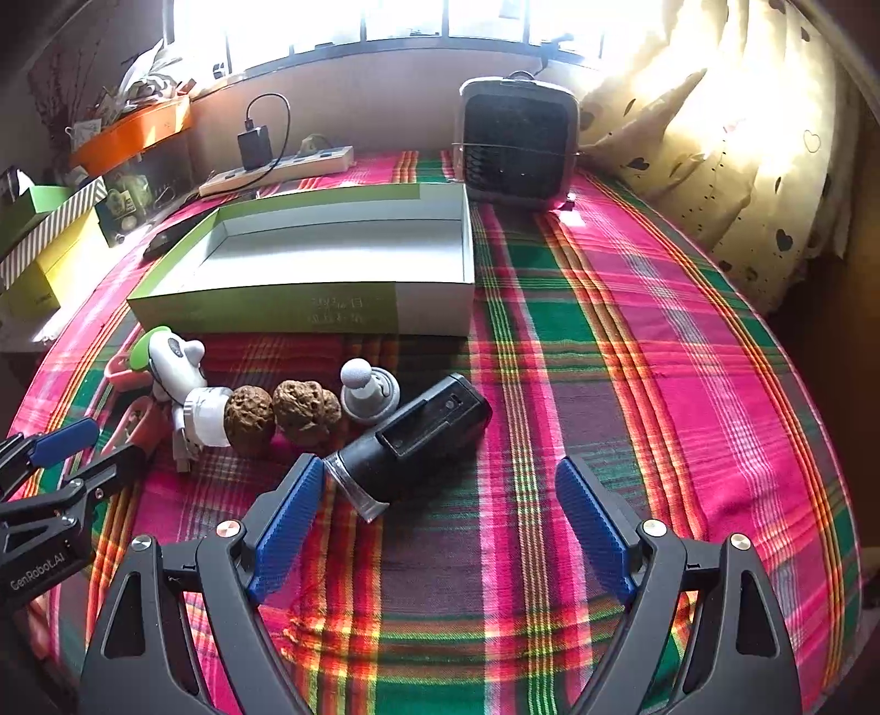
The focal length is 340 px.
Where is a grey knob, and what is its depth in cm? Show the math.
Pixel: (369, 388)
Opposite edges: (341, 392), (400, 392)
Span in the image = 400 - 341 = 59 px
True span ≈ 2.5 cm
Depth = focal length · true span / span in the image = 340 · 2.5 / 59 = 14.4 cm
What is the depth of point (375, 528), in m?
0.12
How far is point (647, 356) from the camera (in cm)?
17.5
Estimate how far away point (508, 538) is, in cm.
11.4
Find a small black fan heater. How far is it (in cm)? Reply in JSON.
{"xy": [517, 143], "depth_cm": 25.0}
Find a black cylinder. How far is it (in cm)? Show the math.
Pixel: (418, 435)
Opposite edges: (392, 414), (428, 464)
Span in the image = √((428 - 392)² + (464 - 414)²) = 62 px
True span ≈ 2.3 cm
Depth = focal length · true span / span in the image = 340 · 2.3 / 62 = 12.6 cm
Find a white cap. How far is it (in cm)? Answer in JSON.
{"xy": [207, 416], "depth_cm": 12.1}
